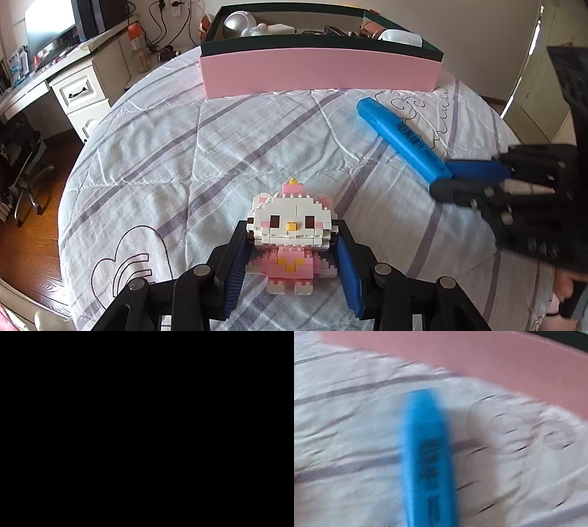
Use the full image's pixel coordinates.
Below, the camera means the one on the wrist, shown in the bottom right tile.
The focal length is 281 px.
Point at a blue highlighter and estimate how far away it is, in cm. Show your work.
Position in the image: (430, 473)
Edge pixels: (402, 481), (454, 477)
Size in the image = √((454 − 402)² + (481 − 477)²) = 52 px
Real size ≈ 2.4 cm
Distance from the camera = focal length × real size / size in the image = 281 × 2.4 / 52 = 13.0 cm
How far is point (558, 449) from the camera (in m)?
0.153
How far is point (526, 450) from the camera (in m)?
0.153
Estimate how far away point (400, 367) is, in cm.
20.5
